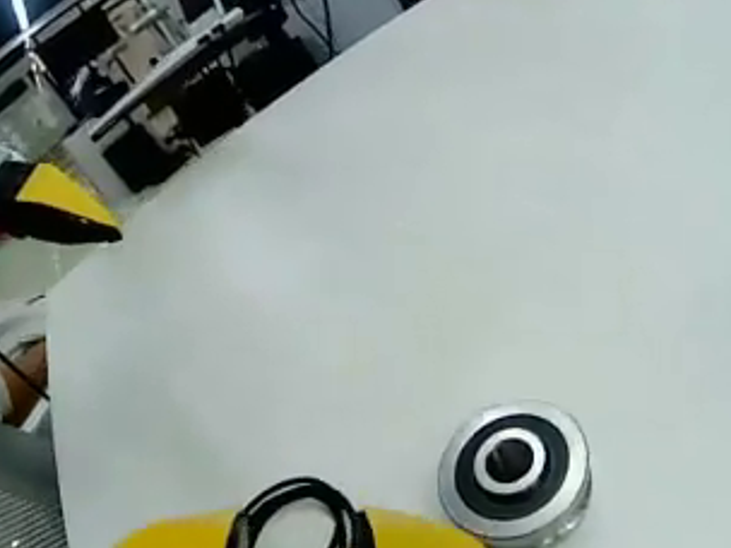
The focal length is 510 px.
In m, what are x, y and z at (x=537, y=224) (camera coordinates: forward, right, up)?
(0.216, 0.077, 0.021)

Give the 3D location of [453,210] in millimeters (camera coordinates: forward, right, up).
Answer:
(254, 45, 32)

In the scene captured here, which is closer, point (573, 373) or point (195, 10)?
point (573, 373)

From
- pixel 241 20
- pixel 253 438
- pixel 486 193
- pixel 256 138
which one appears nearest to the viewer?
pixel 253 438

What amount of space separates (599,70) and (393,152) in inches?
6.03

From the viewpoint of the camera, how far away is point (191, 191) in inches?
19.18

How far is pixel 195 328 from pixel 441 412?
17.0 cm

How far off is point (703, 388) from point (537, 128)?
18.8 cm

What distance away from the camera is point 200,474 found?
0.632ft

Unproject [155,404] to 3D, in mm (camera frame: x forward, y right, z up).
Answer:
(245, -109, -70)

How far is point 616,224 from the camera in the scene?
0.631ft

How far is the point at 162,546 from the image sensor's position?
79 mm

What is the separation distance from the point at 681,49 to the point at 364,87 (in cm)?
30.0

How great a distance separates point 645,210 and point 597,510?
0.412 feet

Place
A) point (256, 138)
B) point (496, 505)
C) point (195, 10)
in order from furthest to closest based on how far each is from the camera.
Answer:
1. point (195, 10)
2. point (256, 138)
3. point (496, 505)

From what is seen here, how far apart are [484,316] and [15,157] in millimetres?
207

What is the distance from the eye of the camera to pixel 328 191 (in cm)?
33.7

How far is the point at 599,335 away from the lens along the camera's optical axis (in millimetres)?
160

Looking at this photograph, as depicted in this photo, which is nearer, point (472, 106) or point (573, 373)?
point (573, 373)

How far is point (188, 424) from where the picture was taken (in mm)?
221

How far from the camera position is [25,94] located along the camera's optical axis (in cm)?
383.1

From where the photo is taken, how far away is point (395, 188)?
29.7 cm

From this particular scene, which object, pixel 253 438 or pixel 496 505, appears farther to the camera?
pixel 253 438
